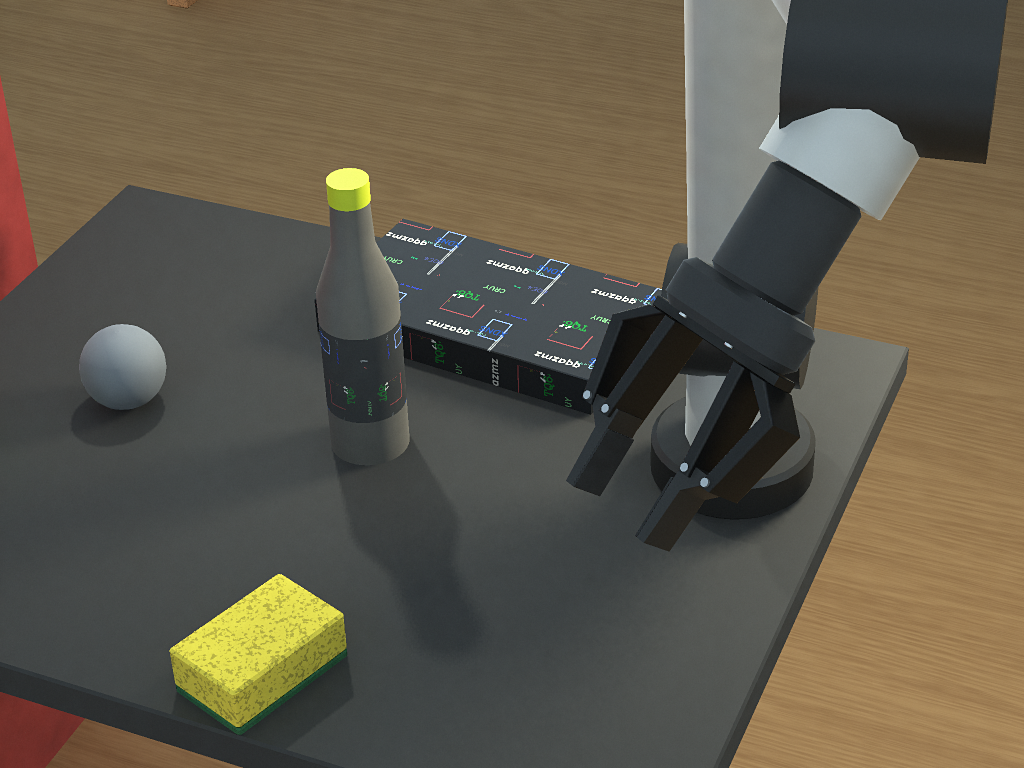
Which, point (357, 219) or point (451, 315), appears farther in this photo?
point (451, 315)

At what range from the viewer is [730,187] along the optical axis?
129.1cm

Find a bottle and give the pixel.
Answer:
[360,331]

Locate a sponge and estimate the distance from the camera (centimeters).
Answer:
(259, 653), 130.6 centimeters

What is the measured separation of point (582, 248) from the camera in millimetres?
3031

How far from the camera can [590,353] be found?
1.57 m

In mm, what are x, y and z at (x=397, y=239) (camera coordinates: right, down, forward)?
(-97, -122, 1714)

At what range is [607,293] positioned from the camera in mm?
1639

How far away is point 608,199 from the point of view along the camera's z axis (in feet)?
10.31

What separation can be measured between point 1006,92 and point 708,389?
213.3 cm

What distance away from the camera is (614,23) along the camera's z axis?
3.63m

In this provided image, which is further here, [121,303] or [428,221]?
[428,221]

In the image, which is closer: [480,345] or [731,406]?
[731,406]

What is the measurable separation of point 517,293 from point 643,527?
2.179ft

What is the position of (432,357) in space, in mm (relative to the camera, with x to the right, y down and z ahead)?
(-63, -21, 1615)

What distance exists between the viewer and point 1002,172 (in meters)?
3.17

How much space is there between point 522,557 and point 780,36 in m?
0.43

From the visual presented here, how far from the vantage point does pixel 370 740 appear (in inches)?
50.95

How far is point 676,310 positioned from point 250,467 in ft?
1.91
